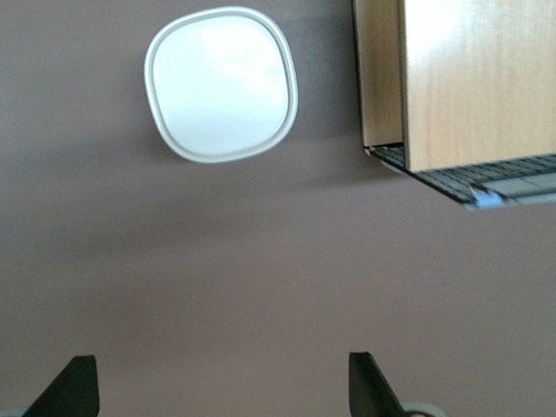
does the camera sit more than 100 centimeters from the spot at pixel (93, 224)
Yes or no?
no

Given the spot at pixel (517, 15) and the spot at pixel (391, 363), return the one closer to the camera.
the spot at pixel (517, 15)

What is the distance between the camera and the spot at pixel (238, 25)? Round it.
roughly 36 centimeters

